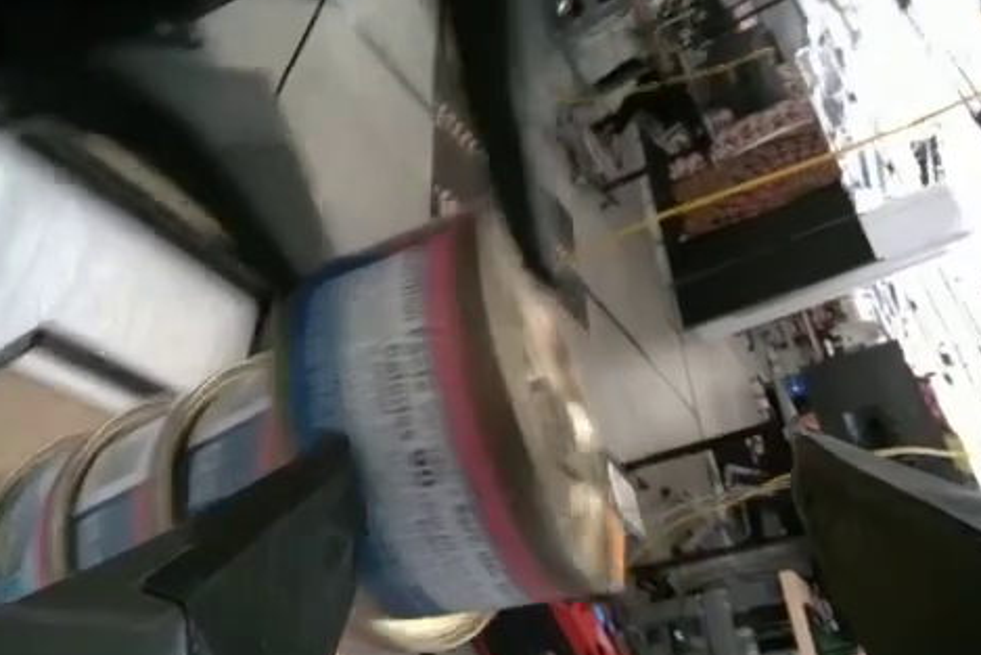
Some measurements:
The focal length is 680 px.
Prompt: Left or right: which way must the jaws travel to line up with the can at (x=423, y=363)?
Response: Left

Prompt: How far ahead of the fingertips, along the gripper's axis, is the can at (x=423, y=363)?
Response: About 0.008 meters

